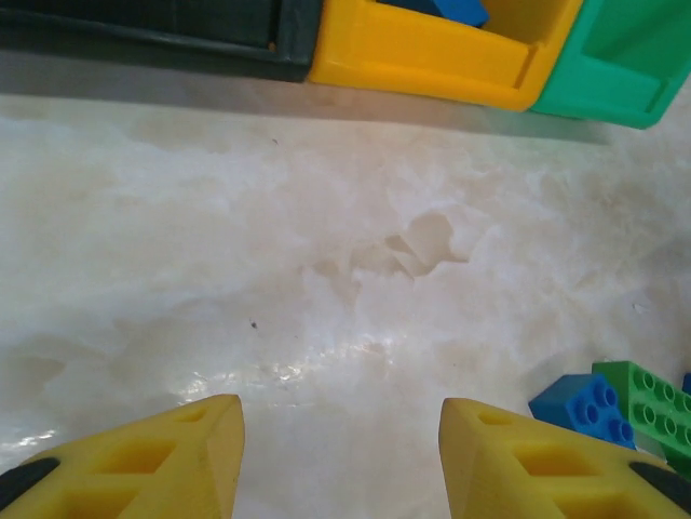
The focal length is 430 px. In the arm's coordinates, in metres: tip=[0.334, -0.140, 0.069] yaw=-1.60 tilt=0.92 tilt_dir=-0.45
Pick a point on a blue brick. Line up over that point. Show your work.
Blue brick: at (583, 406)
Where the gripper would land: (262, 419)
Offset right in the image ≈ 0.131 m
Offset up in the image ≈ 0.006 m
Image right, in the arm's axes = (cos(yaw), sin(yaw)) = (cos(-1.60), sin(-1.60)) = (-0.029, -1.000)
Image up, in the arm's axes = (-sin(yaw), cos(yaw)) = (1.000, -0.029)
Move = offset right × image right + offset up × image up = 0.131 × (-0.029, -1.000) + 0.006 × (1.000, -0.029) = (0.002, -0.131) m
Target = tip + move = (0.334, -0.140) + (0.002, -0.131) = (0.336, -0.271) m
Length of the move = √(0.002² + (-0.131)²) = 0.131 m
Lined up before the move (within 0.02 m)? 0.131 ≥ 0.02, so no
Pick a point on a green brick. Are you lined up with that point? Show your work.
Green brick: at (653, 399)
Where the gripper would land: (262, 419)
Offset right in the image ≈ 0.191 m
Offset up in the image ≈ 0.010 m
Image right, in the arm's axes = (cos(yaw), sin(yaw)) = (cos(-1.60), sin(-1.60)) = (-0.029, -1.000)
Image up, in the arm's axes = (-sin(yaw), cos(yaw)) = (1.000, -0.029)
Move = offset right × image right + offset up × image up = 0.191 × (-0.029, -1.000) + 0.010 × (1.000, -0.029) = (0.004, -0.191) m
Target = tip + move = (0.334, -0.140) + (0.004, -0.191) = (0.338, -0.331) m
Length of the move = √(0.004² + (-0.191)²) = 0.191 m
Lined up (within 0.02 m)? 0.191 ≥ 0.02, so no
